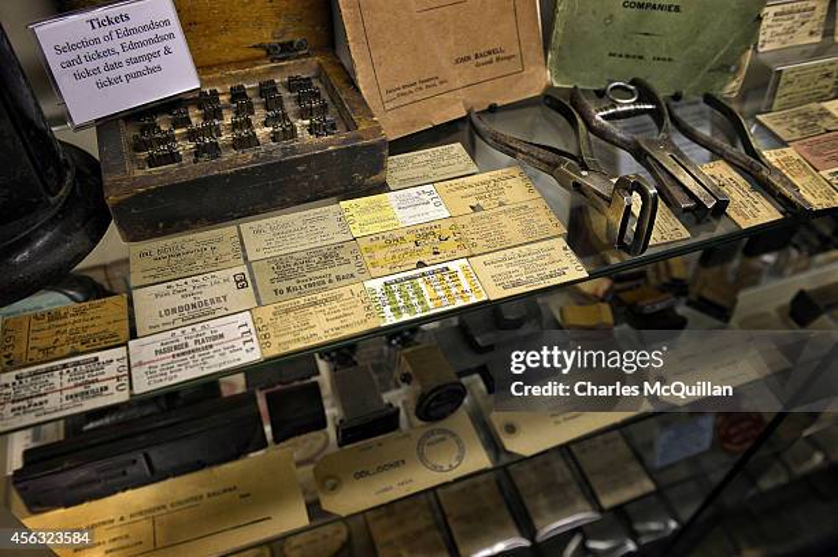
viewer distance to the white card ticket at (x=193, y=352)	16.3 inches
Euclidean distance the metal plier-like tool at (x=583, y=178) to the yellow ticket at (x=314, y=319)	6.0 inches
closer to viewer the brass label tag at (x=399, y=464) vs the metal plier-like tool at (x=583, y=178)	the metal plier-like tool
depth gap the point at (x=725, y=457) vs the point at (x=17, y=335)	12.5 inches
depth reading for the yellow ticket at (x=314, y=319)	16.8 inches
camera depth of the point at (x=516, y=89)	20.9 inches
